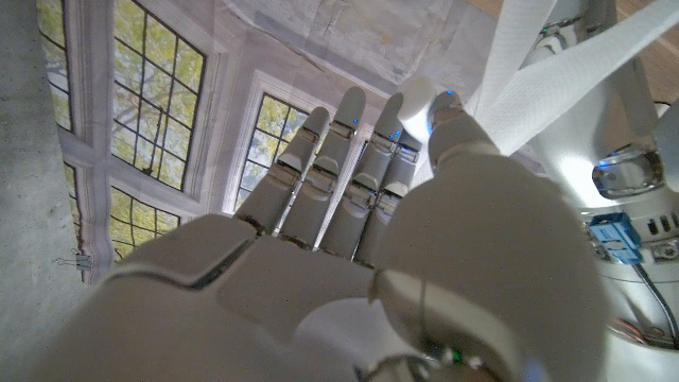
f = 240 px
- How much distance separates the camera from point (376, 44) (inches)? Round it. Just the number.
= 18
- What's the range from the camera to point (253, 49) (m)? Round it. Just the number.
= 0.45
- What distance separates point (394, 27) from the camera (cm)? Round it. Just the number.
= 46
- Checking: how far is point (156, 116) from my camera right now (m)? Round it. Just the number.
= 0.49
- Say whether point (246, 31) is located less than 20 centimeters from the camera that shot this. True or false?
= false
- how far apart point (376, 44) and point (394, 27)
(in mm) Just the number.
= 45
